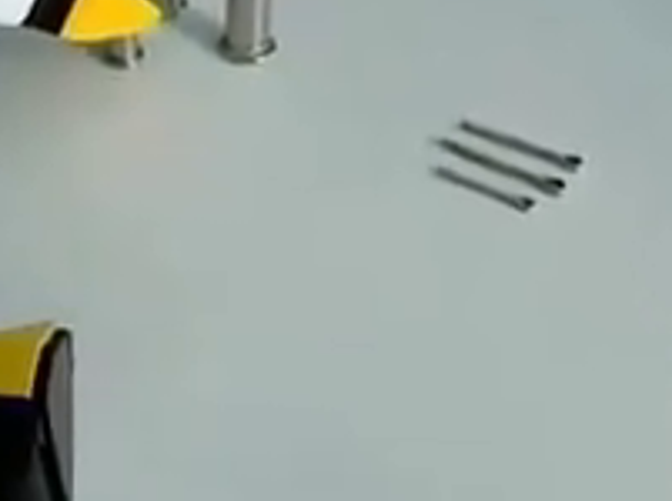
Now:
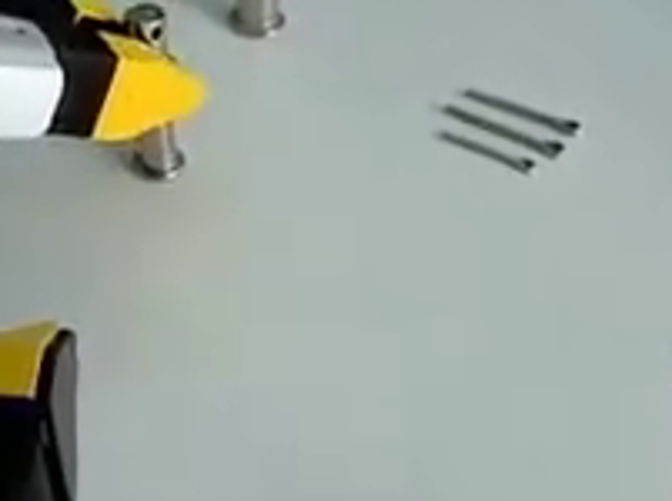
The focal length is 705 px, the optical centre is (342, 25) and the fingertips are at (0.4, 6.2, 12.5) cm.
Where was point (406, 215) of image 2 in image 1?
[398, 253]
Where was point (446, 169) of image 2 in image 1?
[443, 205]
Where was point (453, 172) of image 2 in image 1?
[450, 208]
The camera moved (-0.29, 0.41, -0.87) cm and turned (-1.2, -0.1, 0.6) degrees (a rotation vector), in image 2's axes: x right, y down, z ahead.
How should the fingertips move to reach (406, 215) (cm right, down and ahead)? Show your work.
Same point in image 1: (398, 253)
Lens distortion: too large to triangulate
Estimated depth ≈ 23.8 cm
Right of the camera ≈ 2.2 cm
Down from the camera ≈ 6.6 cm
Offset = (right, down, depth) − fingertips = (2.2, 6.6, 23.8) − (0.4, 6.2, 12.5) = (1.8, 0.4, 11.3) cm
Would the fingertips close on that exact spot? no
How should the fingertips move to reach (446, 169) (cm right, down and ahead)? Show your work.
Same point in image 1: (443, 205)
Lens distortion: too large to triangulate
Estimated depth ≈ 26.0 cm
Right of the camera = (x − centre x) × depth ÷ focal length = (446 − 342) × 26.0 ÷ 705 = 3.8 cm
Down from the camera = (y − centre y) × depth ÷ focal length = (169 − 25) × 26.0 ÷ 705 = 5.3 cm
Offset = (right, down, depth) − fingertips = (3.8, 5.3, 26.0) − (0.4, 6.2, 12.5) = (3.4, -0.9, 13.5) cm
Would the fingertips close on that exact spot? no
